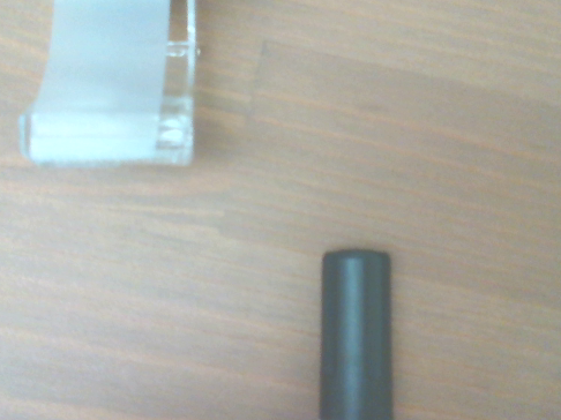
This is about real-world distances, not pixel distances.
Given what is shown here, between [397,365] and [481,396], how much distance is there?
0.065 ft

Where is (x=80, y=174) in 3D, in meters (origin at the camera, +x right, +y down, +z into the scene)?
(-0.044, -0.008, 0.153)

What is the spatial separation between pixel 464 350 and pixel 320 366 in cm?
3.3

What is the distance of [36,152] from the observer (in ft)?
0.348

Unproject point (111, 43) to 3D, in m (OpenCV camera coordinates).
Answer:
(-0.027, -0.027, 0.112)

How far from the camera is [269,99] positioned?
15.7 centimetres

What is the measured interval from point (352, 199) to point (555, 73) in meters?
0.054

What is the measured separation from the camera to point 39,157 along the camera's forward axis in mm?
106

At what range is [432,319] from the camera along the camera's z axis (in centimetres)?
15.7

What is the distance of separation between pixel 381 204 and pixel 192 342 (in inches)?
2.05

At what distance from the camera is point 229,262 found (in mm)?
155

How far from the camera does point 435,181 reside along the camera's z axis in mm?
159

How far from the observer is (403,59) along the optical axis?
6.32 inches

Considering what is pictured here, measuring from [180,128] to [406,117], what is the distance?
67 millimetres

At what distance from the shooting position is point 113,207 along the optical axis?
15.3 cm

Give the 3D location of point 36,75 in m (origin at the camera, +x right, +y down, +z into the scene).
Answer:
(-0.054, -0.030, 0.153)

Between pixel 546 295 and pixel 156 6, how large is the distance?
106mm

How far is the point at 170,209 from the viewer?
0.506 ft
